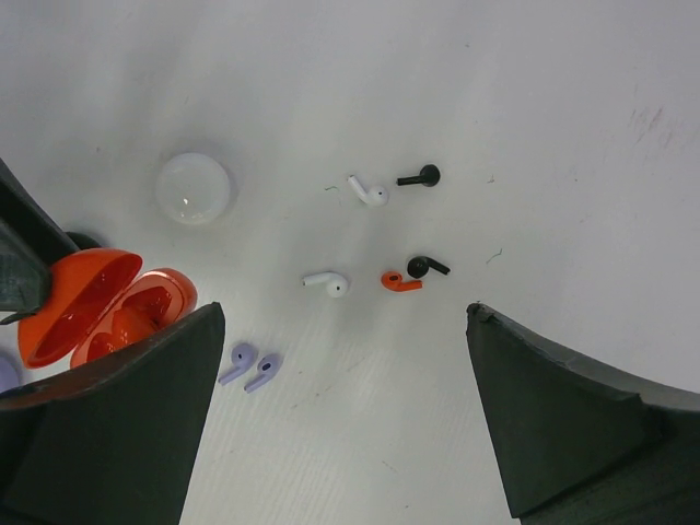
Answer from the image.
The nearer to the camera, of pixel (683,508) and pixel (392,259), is pixel (683,508).
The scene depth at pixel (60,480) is 0.066m.
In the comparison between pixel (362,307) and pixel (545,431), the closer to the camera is pixel (545,431).
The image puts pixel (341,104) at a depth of 0.318m.
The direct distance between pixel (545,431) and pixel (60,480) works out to 0.091m.
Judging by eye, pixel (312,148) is 0.315m from the camera.
